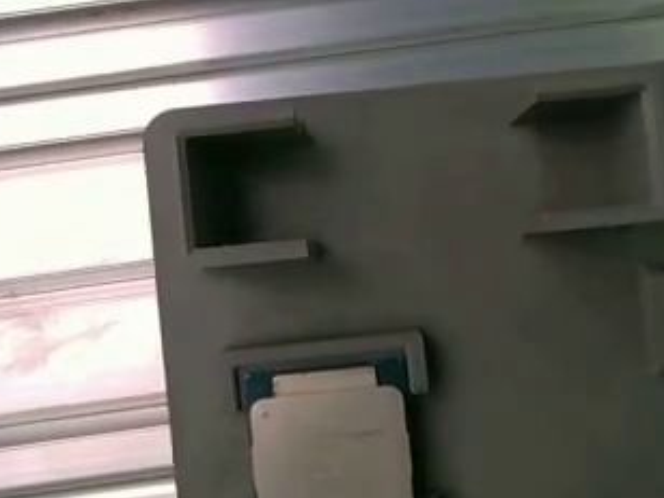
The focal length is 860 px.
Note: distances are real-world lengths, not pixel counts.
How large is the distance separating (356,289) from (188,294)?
49 mm

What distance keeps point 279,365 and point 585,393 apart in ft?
0.297

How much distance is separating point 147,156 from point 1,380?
3.17 inches

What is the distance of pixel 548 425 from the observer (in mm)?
251

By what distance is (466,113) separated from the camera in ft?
0.822

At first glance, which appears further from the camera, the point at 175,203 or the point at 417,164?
the point at 417,164

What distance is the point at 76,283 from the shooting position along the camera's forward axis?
0.856 ft

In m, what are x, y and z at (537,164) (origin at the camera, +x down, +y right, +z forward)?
(-0.025, 0.061, 0.250)

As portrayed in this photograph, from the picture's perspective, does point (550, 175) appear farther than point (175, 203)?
Yes

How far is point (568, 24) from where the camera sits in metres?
0.257

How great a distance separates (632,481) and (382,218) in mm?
107

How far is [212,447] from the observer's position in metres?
0.253

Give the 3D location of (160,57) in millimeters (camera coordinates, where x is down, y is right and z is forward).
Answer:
(-58, -52, 260)

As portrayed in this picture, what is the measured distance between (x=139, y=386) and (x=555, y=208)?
0.135 meters

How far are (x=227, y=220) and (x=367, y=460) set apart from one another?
0.255 feet

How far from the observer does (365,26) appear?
0.848ft

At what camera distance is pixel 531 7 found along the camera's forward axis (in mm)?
257

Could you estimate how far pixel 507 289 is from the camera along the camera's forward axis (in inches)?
9.87

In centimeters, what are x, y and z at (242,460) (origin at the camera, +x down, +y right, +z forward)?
(6.1, -2.6, 25.2)

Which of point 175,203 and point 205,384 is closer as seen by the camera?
point 175,203

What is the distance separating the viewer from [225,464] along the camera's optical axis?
0.828 ft
